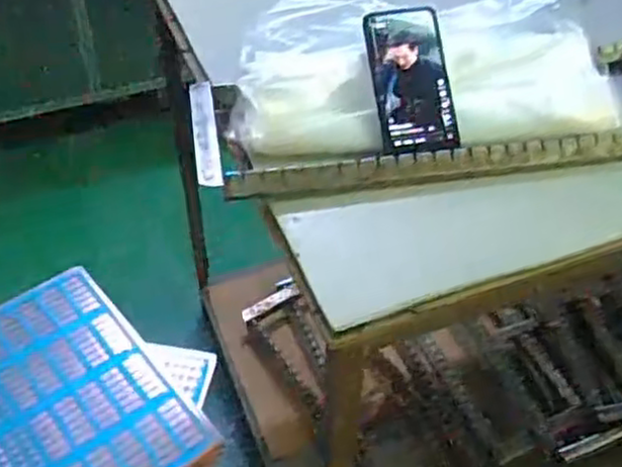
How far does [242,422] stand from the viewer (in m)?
1.393

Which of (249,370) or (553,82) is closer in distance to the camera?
(553,82)

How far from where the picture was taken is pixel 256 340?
1427 millimetres

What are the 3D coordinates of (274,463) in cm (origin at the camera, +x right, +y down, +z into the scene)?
(-6.5, 41.0, 131.6)

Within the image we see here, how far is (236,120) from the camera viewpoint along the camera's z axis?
79.7 cm

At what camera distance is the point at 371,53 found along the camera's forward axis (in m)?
0.775

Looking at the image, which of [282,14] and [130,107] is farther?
[130,107]

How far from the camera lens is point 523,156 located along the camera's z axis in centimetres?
74.6

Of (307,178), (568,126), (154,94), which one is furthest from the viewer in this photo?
(154,94)

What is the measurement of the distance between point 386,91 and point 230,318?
0.801m

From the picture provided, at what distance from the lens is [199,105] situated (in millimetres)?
789

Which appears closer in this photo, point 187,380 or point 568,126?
point 568,126

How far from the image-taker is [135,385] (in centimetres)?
86.6

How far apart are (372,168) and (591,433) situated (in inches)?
12.07

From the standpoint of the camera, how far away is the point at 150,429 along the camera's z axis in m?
0.816

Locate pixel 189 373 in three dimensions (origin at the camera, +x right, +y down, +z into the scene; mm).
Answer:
(-149, 172, 903)

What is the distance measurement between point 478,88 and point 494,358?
0.322 metres

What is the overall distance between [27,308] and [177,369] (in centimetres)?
20.0

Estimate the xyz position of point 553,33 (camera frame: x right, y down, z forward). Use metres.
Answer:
(0.268, -0.221, 0.812)

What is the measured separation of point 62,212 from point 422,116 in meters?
1.155

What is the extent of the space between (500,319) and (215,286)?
3.120 feet

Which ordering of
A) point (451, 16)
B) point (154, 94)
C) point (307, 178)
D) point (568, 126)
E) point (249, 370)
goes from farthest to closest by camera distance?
point (154, 94), point (249, 370), point (451, 16), point (568, 126), point (307, 178)

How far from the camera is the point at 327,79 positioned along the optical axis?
0.774 m
